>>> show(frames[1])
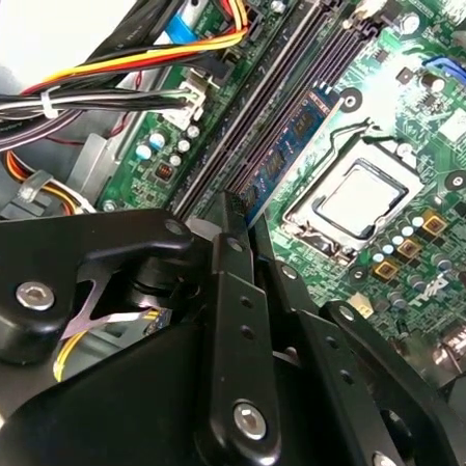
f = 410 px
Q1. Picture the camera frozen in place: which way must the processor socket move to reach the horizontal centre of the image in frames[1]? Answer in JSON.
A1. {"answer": "left"}

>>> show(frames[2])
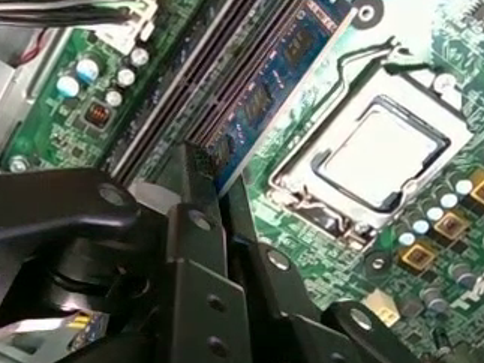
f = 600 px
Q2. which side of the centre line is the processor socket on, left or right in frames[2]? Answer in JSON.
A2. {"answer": "right"}

